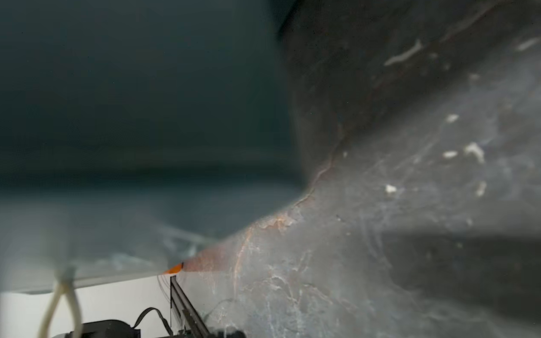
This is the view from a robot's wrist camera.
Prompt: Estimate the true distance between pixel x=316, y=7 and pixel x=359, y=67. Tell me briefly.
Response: The straight-line distance between pixel x=316, y=7 and pixel x=359, y=67 is 4.3 centimeters.

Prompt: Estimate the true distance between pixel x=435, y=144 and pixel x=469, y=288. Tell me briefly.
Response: The straight-line distance between pixel x=435, y=144 and pixel x=469, y=288 is 3.6 centimeters.

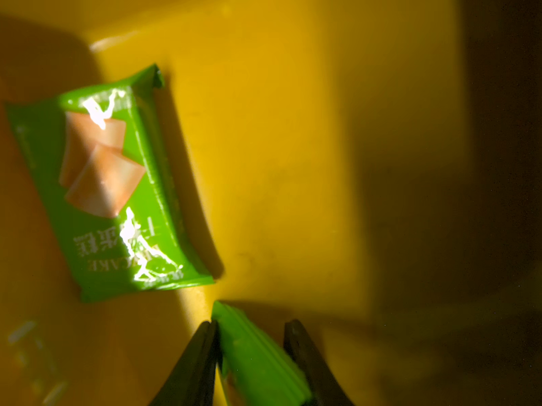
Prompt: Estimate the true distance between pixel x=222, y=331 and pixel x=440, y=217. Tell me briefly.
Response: The straight-line distance between pixel x=222, y=331 and pixel x=440, y=217 is 10.6 centimeters.

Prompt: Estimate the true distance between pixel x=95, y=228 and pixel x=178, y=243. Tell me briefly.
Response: The straight-line distance between pixel x=95, y=228 and pixel x=178, y=243 is 3.3 centimeters.

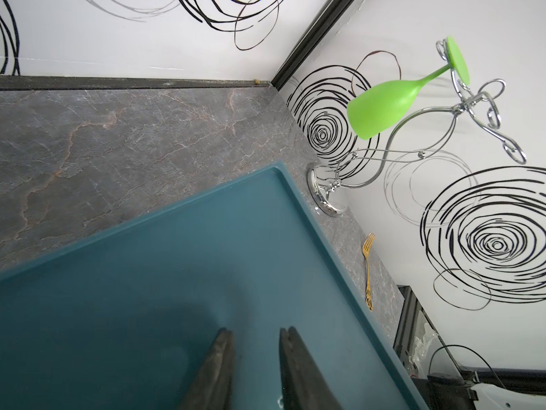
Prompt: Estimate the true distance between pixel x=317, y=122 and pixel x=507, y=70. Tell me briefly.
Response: The straight-line distance between pixel x=317, y=122 and pixel x=507, y=70 is 40.9 centimeters.

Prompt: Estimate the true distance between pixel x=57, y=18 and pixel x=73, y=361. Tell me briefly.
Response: The straight-line distance between pixel x=57, y=18 and pixel x=73, y=361 is 40.1 centimeters.

